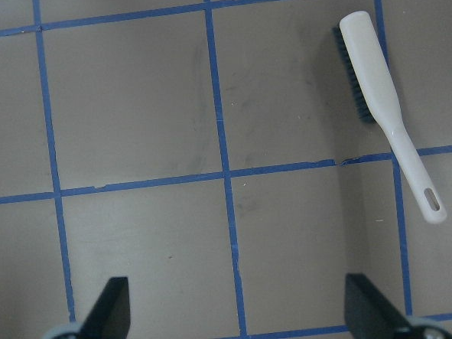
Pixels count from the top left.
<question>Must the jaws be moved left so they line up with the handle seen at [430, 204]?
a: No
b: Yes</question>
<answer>a</answer>
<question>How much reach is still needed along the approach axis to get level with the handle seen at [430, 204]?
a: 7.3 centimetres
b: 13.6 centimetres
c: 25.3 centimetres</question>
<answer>c</answer>
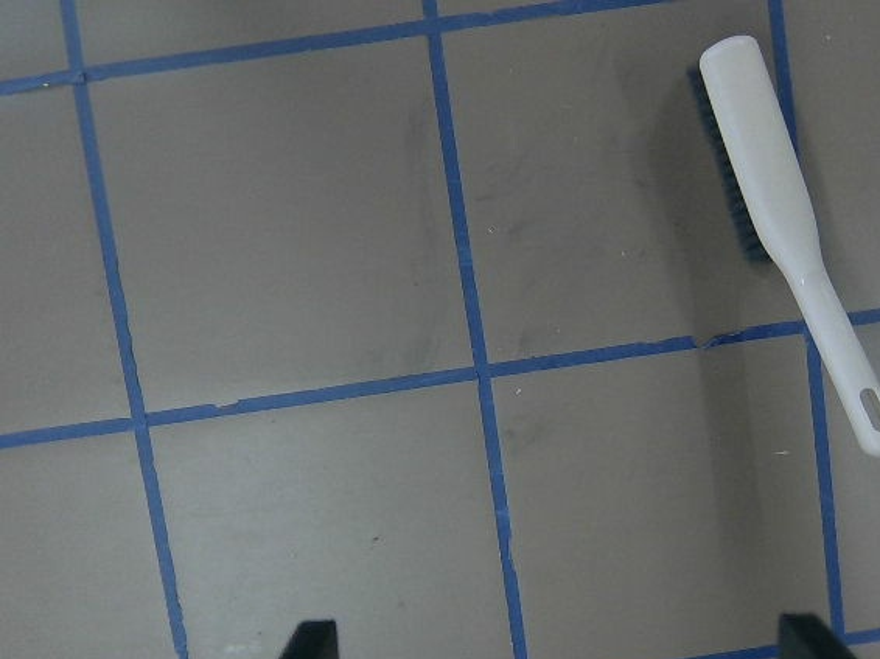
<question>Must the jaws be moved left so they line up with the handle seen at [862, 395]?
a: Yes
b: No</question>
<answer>b</answer>
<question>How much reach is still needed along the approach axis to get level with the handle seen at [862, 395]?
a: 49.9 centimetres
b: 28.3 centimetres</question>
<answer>b</answer>
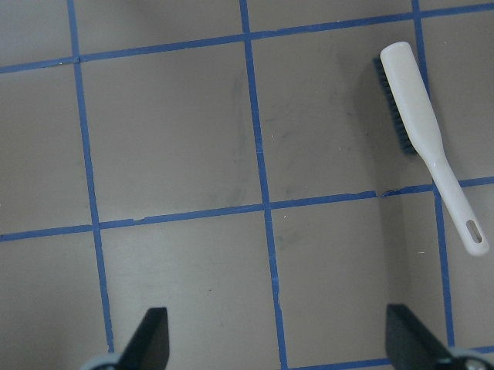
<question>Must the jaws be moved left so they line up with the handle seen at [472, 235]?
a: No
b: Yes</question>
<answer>a</answer>
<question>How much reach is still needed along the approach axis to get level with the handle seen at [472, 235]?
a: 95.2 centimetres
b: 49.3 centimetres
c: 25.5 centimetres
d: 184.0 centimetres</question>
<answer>c</answer>
